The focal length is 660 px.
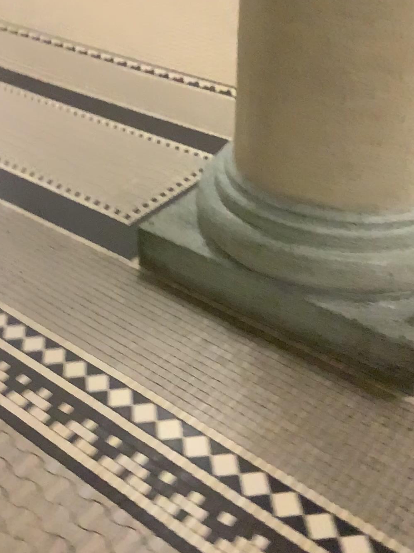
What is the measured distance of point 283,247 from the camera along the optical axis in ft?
4.53

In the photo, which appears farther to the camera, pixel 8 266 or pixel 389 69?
pixel 8 266

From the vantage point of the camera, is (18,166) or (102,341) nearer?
(102,341)

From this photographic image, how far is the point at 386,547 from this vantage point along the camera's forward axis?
106 cm

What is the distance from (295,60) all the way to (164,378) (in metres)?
0.67

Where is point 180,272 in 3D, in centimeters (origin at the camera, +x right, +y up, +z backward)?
(-6, 1, -157)

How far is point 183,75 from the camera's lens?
272 cm

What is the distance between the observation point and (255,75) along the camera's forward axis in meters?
1.32

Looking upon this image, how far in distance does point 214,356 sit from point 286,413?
7.9 inches

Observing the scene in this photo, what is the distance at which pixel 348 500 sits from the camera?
112cm

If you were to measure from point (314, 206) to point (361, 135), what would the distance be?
18 centimetres

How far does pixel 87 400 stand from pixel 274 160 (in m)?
0.61

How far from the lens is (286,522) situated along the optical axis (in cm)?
109

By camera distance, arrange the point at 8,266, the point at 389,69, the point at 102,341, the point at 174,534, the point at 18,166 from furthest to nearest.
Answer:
the point at 18,166 > the point at 8,266 > the point at 102,341 > the point at 389,69 > the point at 174,534

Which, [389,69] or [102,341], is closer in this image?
[389,69]

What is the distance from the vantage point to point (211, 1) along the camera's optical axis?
12.2ft

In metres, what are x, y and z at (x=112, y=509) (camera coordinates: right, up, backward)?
(-0.15, -0.38, -1.10)

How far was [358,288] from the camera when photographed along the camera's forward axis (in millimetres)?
1349

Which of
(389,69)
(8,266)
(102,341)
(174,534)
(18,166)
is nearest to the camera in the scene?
(174,534)

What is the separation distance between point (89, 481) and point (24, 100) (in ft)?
5.90

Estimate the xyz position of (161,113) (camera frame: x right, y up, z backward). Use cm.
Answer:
(-17, 60, -241)

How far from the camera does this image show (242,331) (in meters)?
1.46

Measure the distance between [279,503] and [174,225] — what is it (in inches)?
28.1
